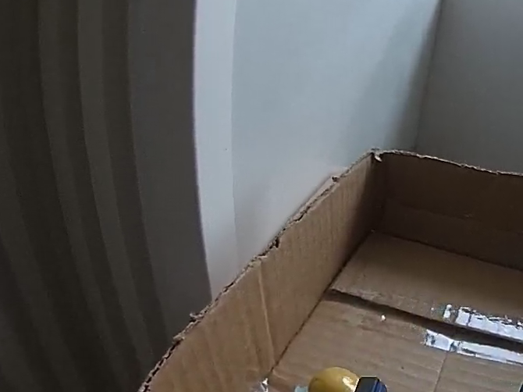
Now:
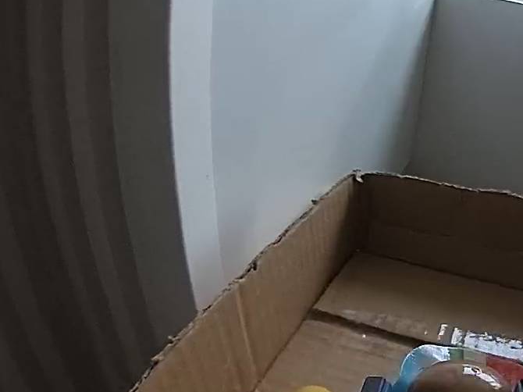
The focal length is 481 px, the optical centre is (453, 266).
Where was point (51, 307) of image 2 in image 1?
[54, 284]
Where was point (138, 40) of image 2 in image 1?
[162, 5]
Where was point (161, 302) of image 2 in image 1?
[172, 279]
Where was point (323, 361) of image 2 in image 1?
[343, 343]
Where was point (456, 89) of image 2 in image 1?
[464, 72]
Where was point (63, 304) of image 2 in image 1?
[67, 280]
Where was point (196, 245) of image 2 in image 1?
[212, 220]
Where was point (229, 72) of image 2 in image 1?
[250, 43]
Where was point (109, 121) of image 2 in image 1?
[126, 89]
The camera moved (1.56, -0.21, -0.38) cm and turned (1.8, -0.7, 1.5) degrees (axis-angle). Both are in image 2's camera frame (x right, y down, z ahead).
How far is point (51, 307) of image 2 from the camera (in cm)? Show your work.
Same point in image 1: (54, 284)
Lens distortion: too large to triangulate
Depth ≈ 24.7 cm
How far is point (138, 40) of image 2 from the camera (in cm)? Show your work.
Same point in image 1: (162, 5)
Lens distortion: too large to triangulate
Depth ≈ 15.7 cm
